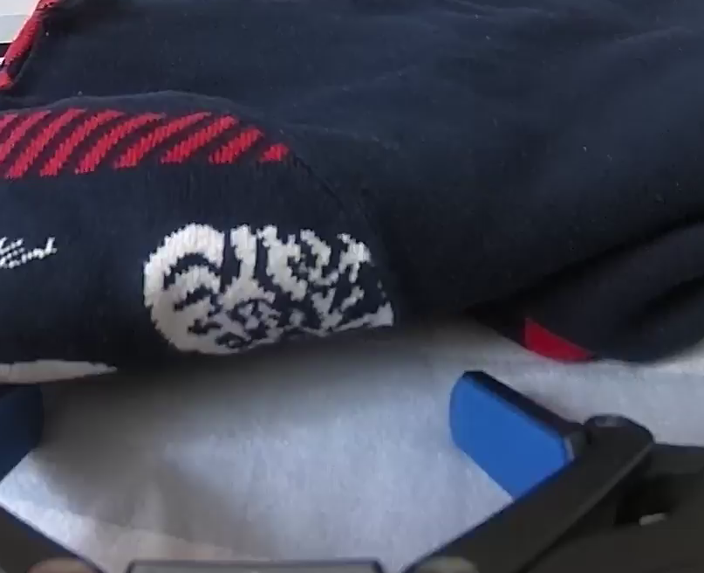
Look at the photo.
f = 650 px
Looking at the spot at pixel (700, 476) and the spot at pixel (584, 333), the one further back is the spot at pixel (584, 333).
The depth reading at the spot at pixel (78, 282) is 11 cm.
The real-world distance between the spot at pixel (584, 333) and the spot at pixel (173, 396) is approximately 10 cm.
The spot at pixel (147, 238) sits 11 cm from the camera.
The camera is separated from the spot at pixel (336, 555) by 13 cm.
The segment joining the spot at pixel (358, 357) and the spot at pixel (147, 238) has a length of 7 cm.
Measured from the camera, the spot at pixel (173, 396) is 15 cm away.
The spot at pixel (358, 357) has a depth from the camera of 16 cm.
